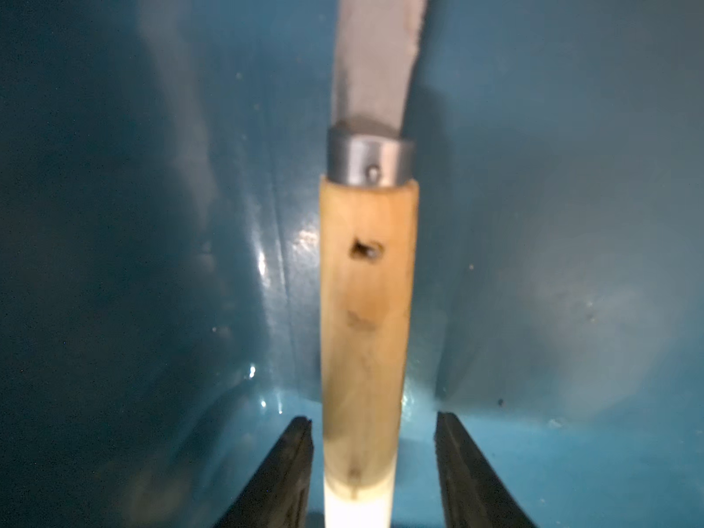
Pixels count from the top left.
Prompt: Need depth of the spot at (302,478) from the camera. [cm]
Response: 8.5

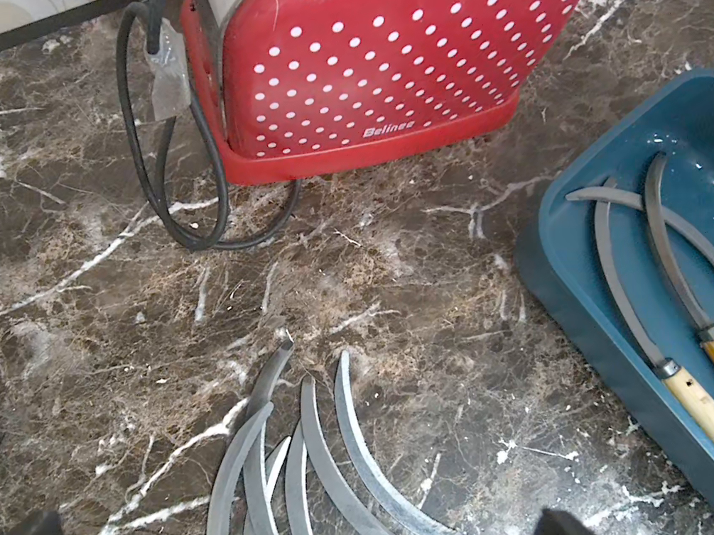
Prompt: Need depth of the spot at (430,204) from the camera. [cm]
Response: 43.4

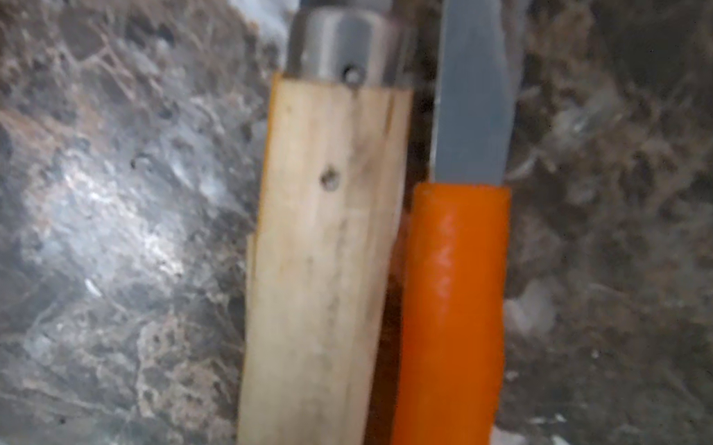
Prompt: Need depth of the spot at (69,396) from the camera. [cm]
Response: 9.0

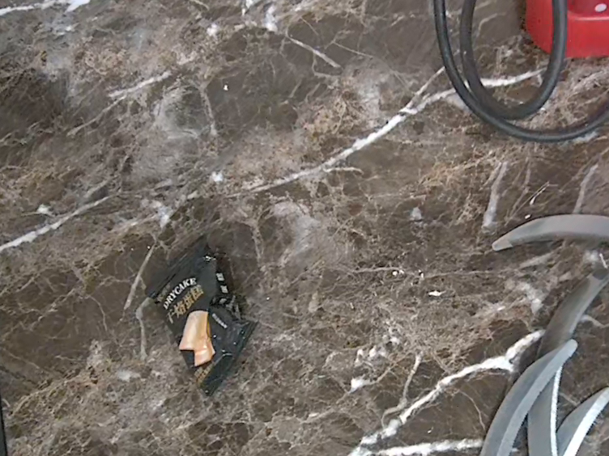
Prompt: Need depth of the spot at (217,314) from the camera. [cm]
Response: 34.1

